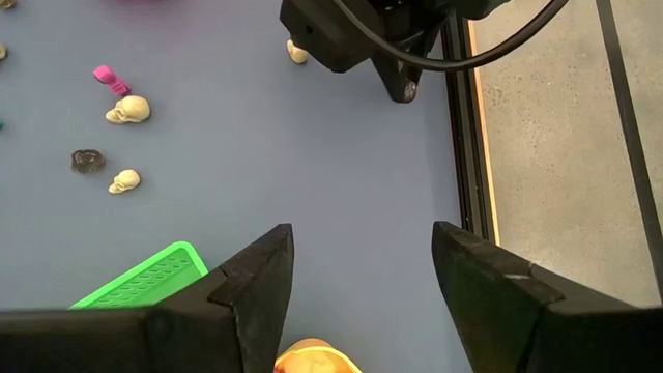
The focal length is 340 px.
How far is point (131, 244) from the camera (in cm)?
27.0
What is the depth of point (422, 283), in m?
0.296
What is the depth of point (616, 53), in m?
1.363
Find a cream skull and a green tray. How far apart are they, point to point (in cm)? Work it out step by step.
Cream skull: at (130, 110), depth ≈ 27.0 cm
Green tray: at (173, 267), depth ≈ 24.7 cm
Difference across the image ≈ 12.9 cm
Depth difference = 27.0 - 24.7 = 2.3 cm
Straight-line distance = √(difference across the image² + depth difference²) = √(12.9² + 2.3²) = 13.1 cm
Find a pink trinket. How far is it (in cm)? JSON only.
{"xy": [105, 74], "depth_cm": 25.7}
